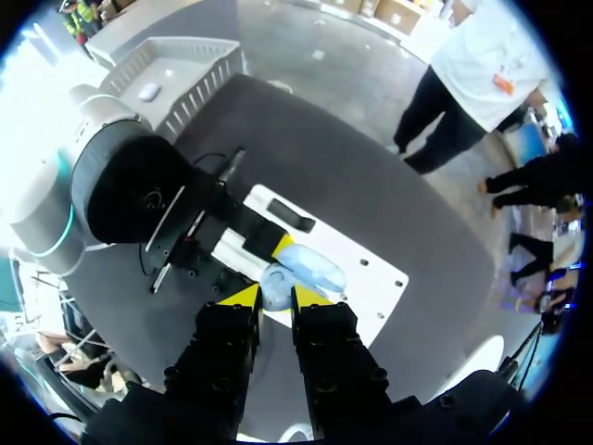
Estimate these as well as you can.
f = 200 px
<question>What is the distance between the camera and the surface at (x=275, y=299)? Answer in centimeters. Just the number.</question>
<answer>11.9</answer>
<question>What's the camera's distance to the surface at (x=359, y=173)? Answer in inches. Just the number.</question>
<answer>11.5</answer>
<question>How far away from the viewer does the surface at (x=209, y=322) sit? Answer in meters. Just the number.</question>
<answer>0.075</answer>
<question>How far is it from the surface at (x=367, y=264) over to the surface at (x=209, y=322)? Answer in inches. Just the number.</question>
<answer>9.8</answer>
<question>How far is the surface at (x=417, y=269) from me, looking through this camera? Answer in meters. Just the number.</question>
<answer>0.275</answer>
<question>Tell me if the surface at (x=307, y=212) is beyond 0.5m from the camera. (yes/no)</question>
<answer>no</answer>
